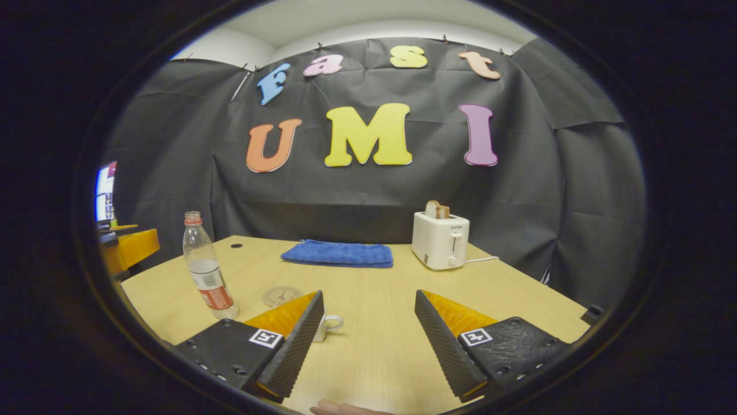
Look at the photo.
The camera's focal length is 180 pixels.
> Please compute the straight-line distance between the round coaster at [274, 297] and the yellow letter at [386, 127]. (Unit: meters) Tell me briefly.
approx 0.766 meters
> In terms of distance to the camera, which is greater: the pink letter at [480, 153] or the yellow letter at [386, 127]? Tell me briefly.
The yellow letter.
